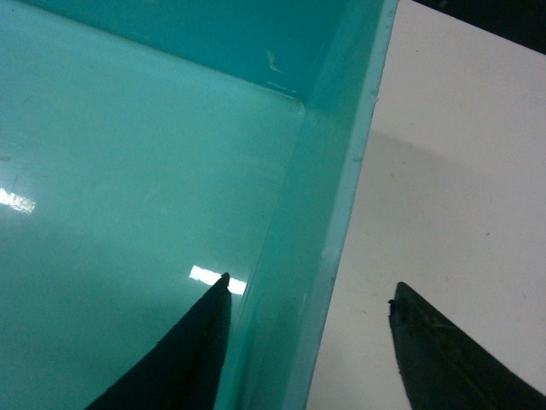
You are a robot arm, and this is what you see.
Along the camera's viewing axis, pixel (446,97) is 21.4 centimeters out.
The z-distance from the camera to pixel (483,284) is 17.4 centimeters.
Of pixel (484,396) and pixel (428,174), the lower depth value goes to pixel (484,396).
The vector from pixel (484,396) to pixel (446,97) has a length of 19.8 centimeters.
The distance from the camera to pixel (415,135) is 20.0 centimeters.
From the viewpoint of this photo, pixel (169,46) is 18.0 centimeters away.
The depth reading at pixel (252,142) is 17.7 centimeters.
